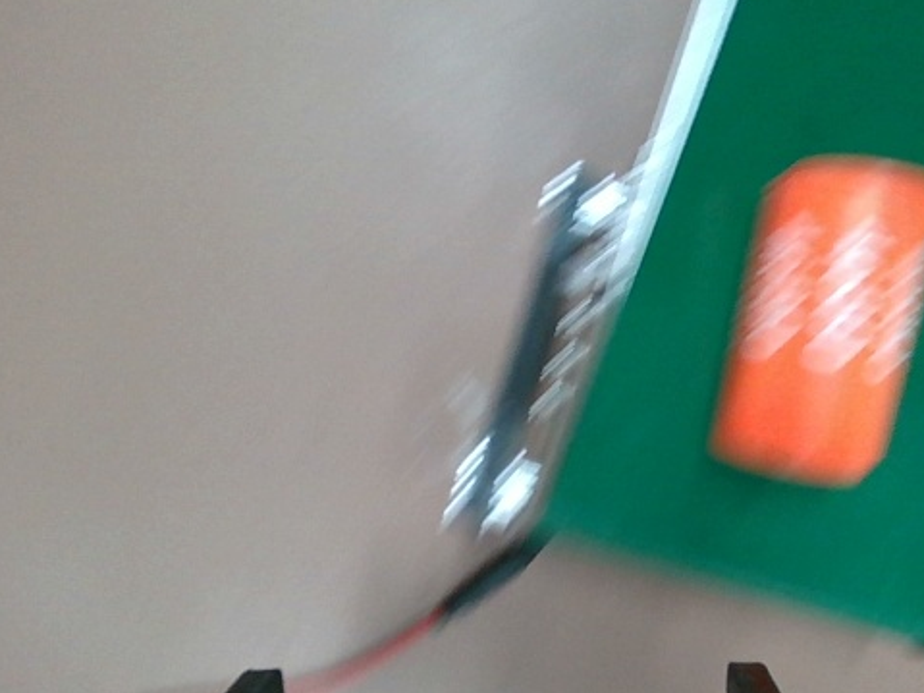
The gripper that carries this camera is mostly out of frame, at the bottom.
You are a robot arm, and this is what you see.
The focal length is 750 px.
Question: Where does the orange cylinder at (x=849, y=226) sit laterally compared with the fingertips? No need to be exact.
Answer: Right 0.09 metres

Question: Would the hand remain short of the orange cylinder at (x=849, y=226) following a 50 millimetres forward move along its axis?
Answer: Yes

